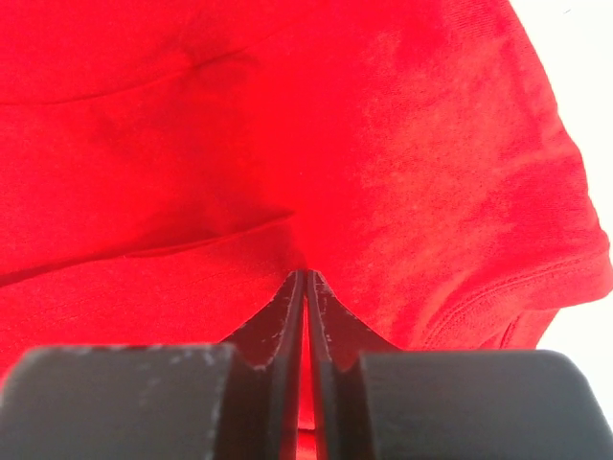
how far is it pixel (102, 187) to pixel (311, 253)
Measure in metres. 0.081 m
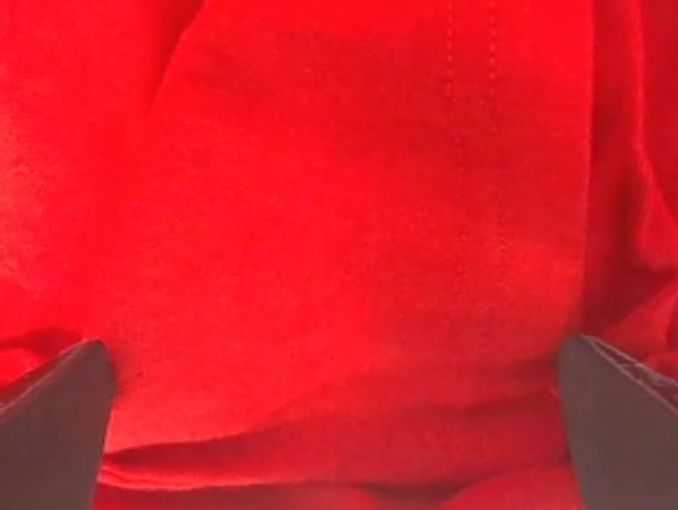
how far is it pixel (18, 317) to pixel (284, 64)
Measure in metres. 0.085 m
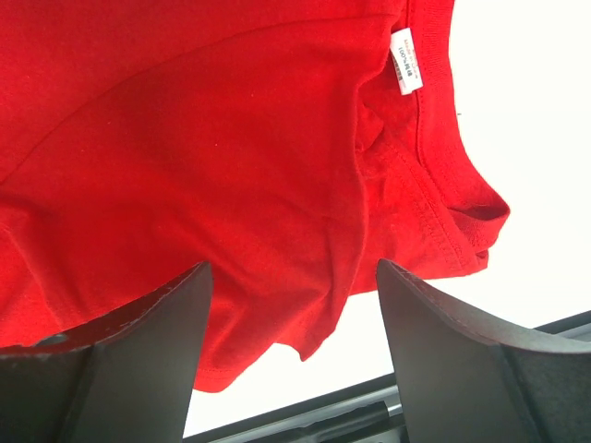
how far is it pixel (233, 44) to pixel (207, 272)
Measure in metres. 0.094 m
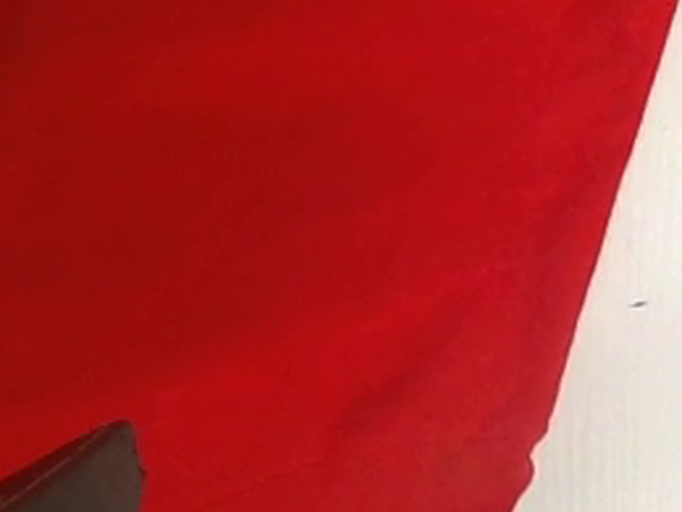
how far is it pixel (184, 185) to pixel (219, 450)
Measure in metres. 0.065 m
